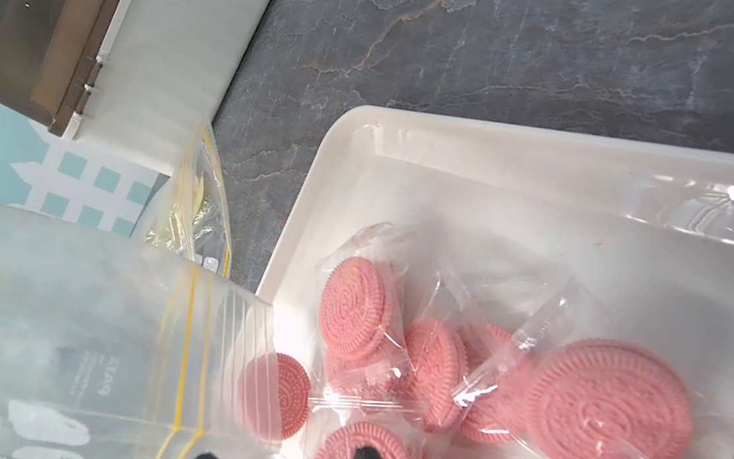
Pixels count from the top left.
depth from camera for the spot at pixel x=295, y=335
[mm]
283 mm
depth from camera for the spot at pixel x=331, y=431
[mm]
193 mm
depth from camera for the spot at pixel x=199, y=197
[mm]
429 mm
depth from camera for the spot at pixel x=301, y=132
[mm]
356 mm
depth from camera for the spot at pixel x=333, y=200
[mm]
295 mm
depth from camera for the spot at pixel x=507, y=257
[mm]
213 mm
